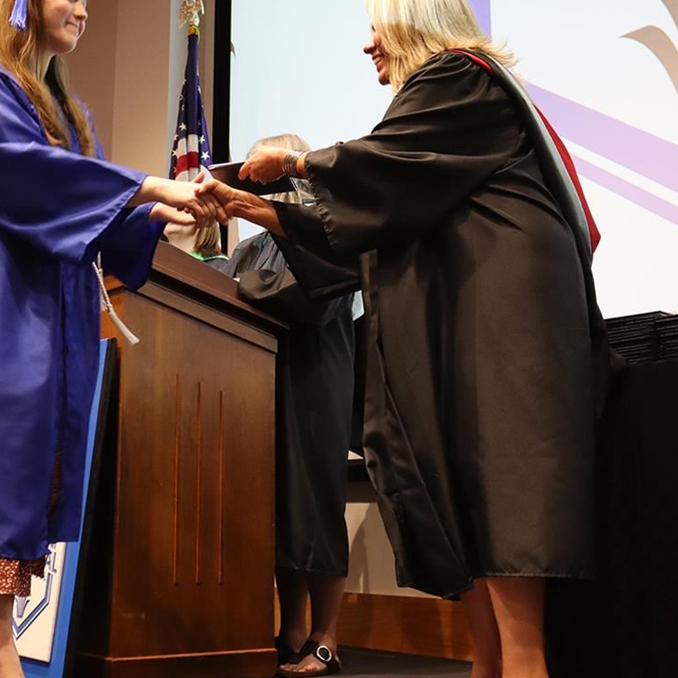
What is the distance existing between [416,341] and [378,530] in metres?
2.06

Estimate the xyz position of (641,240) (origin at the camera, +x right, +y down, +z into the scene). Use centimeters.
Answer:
(90, -29, 306)

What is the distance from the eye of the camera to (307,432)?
10.2 feet

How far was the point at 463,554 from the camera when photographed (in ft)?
5.86

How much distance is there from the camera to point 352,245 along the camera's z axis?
1899 mm

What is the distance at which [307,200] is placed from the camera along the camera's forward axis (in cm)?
313

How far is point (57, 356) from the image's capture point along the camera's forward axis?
1952 millimetres

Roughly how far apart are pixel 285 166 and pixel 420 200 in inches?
12.3

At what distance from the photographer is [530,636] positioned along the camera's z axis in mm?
1772

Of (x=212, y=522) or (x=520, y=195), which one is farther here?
(x=212, y=522)

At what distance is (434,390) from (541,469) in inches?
9.8

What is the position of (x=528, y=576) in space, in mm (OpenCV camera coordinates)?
(310, 389, 1703)

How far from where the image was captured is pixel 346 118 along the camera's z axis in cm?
417

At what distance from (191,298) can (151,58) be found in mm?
3158

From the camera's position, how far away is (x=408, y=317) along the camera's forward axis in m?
1.91

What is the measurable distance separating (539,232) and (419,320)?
0.27m

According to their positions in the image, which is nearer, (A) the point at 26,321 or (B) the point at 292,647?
(A) the point at 26,321

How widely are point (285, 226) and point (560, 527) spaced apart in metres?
0.78

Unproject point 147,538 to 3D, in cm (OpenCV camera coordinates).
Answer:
(-46, 48, 248)

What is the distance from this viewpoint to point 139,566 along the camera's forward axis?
2.45 meters

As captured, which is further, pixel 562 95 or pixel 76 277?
pixel 562 95

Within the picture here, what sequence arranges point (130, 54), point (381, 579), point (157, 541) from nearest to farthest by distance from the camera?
point (157, 541)
point (381, 579)
point (130, 54)

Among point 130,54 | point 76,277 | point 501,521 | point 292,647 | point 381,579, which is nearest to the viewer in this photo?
point 501,521
